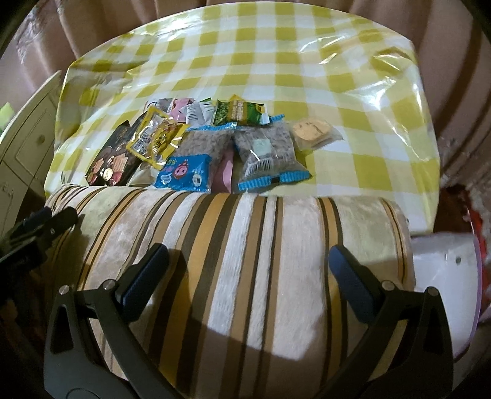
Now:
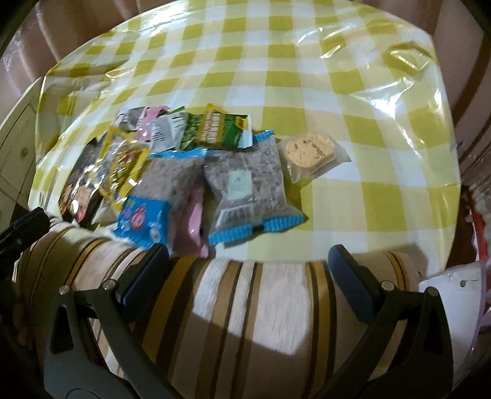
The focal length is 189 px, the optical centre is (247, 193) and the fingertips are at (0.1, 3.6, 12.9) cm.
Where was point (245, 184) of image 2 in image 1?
[266, 147]
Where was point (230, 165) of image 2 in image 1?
[253, 136]
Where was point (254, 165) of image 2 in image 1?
[271, 136]
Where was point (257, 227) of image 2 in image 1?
[275, 178]
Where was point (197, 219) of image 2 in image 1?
[229, 172]
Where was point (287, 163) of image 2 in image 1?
[295, 137]
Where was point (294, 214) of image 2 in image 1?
[301, 169]
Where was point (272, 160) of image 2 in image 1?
[284, 132]
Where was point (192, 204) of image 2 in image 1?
[225, 162]
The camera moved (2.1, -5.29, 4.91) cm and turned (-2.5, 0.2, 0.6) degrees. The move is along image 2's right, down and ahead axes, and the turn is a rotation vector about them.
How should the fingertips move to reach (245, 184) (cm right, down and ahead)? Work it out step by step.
Same point in image 1: (266, 147)
Lens distortion: small
With the camera's turn undone = (266, 147) rotated by (2.5, -0.2, -0.6) degrees = (265, 138)
Parallax in y = 138 - 184 = -46 px
Pixels from centre = 138 - 193 = -55 px
Depth = (focal length · move down - pixels from centre · move ahead) / parallax = (189 · (-5.29) - (-55) · 4.91) / (-46) = (-999.81 - (-270.05)) / (-46) = -729.76 / (-46) = 15.9 cm
Right of the camera = (x - centre x) · depth / focal length = (245 - 247) · 15.9 / 189 = -0.2 cm
Down from the camera = (y - centre y) · depth / focal length = (184 - 193) · 15.9 / 189 = -0.8 cm
Offset = (right, down, depth) - fingertips = (-0.2, -0.8, 15.9) - (0.1, 3.6, 12.9) = (-0.3, -4.4, 3.0) cm
Between the fingers? no
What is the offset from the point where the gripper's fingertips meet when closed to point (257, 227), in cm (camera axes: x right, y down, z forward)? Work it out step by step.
Same point in image 1: (275, 178)
Lens distortion: small
With the camera's turn undone = (275, 178) rotated by (2.5, -0.2, -0.6) degrees = (274, 169)
Parallax in y = 169 - 227 = -58 px
Pixels from centre = 169 - 193 = -24 px
Depth = (focal length · move down - pixels from centre · move ahead) / parallax = (189 · (-5.29) - (-24) · 4.91) / (-58) = (-999.81 - (-117.84)) / (-58) = -881.97 / (-58) = 15.2 cm
Right of the camera = (x - centre x) · depth / focal length = (257 - 247) · 15.2 / 189 = 0.8 cm
Down from the camera = (y - centre y) · depth / focal length = (227 - 193) · 15.2 / 189 = 2.7 cm
Offset = (right, down, depth) - fingertips = (0.8, 2.7, 15.2) - (0.1, 3.6, 12.9) = (0.7, -0.9, 2.3) cm
Between the fingers? no
